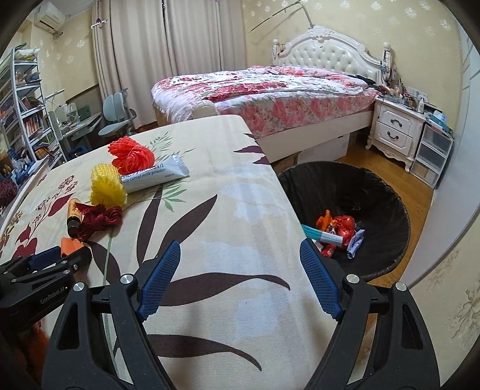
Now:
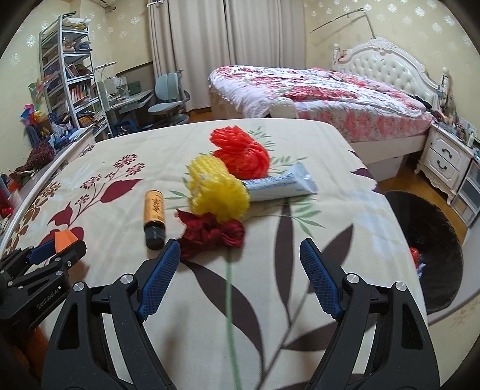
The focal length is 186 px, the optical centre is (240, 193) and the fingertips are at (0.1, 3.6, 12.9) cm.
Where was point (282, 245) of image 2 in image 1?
[146, 221]
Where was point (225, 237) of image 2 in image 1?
[106, 218]
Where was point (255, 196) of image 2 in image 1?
[132, 186]
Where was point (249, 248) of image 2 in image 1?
[125, 226]
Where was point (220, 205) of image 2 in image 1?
[105, 196]
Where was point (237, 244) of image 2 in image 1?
[113, 223]
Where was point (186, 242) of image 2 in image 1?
[83, 225]
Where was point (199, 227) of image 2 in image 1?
[88, 213]
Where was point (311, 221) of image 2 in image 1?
[175, 199]
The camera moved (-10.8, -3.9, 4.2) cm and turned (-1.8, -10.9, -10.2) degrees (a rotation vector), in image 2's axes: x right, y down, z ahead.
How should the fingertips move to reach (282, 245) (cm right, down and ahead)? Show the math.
In image 1: (146, 221)
Lens distortion: too large to triangulate
Estimated depth ≈ 16.1 cm
Right of the camera ≈ 3.7 cm
Down from the camera ≈ 4.7 cm
Offset = (right, down, depth) − fingertips = (3.7, 4.7, 16.1) − (0.1, 3.6, 12.9) = (3.6, 1.1, 3.2) cm
Between the fingers? no
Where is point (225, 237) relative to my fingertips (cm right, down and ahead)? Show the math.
In image 1: (106, 218)
Lens distortion: too large to triangulate
Estimated depth ≈ 15.4 cm
Right of the camera = (x − centre x) × depth ÷ focal length = (225 − 240) × 15.4 ÷ 186 = -1.2 cm
Down from the camera = (y − centre y) × depth ÷ focal length = (237 − 193) × 15.4 ÷ 186 = 3.6 cm
Offset = (right, down, depth) − fingertips = (-1.2, 3.6, 15.4) − (0.1, 3.6, 12.9) = (-1.3, 0.0, 2.5) cm
Between the fingers? no
